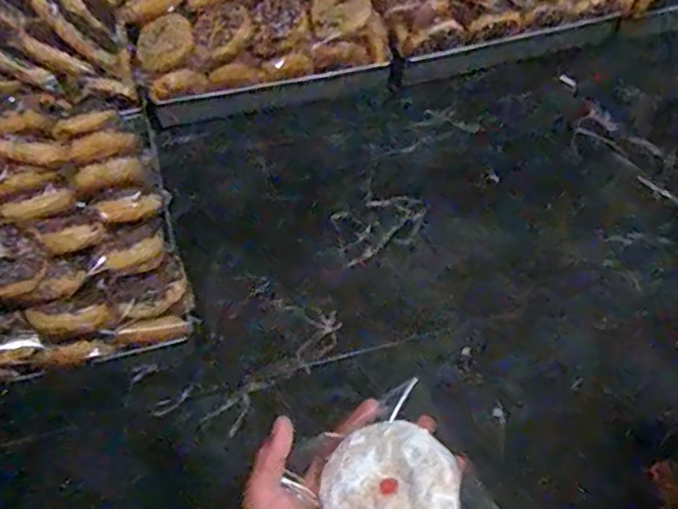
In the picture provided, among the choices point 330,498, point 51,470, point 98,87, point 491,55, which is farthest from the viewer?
point 491,55

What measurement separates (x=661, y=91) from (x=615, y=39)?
12.1cm

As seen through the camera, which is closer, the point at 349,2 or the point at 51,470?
the point at 51,470

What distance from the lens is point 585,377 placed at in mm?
873

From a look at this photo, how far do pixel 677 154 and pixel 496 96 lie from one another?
12.35 inches

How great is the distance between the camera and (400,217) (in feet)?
3.322

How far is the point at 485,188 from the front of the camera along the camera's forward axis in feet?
3.511

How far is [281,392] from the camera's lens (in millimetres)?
885

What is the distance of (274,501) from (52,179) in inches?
24.43

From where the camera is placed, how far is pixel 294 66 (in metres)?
1.065

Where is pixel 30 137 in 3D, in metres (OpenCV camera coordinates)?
(-0.423, -0.159, 0.885)

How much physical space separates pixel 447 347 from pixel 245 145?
463 millimetres

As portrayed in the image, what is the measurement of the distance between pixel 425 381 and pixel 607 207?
17.20 inches

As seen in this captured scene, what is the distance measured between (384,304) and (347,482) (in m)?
0.548

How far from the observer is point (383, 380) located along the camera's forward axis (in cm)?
89.0

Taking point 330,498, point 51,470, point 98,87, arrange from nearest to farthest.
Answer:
point 330,498
point 51,470
point 98,87

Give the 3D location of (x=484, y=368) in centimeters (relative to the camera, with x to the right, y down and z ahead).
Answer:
(20.2, 16.0, 89.8)

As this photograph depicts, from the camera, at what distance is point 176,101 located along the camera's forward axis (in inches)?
40.88

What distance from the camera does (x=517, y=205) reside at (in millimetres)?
1061

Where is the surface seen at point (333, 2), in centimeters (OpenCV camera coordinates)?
(-1.0, -39.7, 106.6)

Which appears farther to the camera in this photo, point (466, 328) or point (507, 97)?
point (507, 97)

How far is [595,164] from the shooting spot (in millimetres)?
1107
